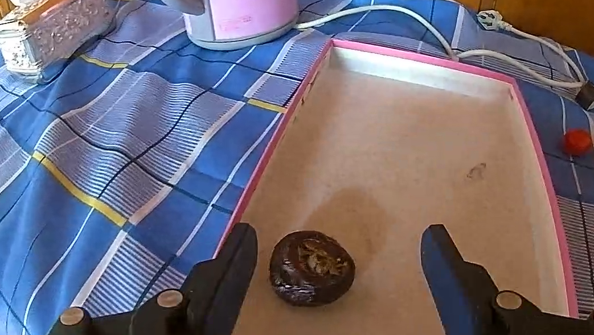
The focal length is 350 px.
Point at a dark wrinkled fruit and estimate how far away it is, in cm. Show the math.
Pixel: (310, 271)
Edges: (269, 268), (354, 268)
Size in pixels = 354 - 269 = 85 px
Actual size ≈ 4.2 cm
Distance = focal length · actual size / size in pixels = 350 · 4.2 / 85 = 17.3 cm
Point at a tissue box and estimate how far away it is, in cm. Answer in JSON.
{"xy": [44, 32], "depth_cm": 31.3}
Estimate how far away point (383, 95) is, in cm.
31.3
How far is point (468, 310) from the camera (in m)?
0.072
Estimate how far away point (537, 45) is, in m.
0.411
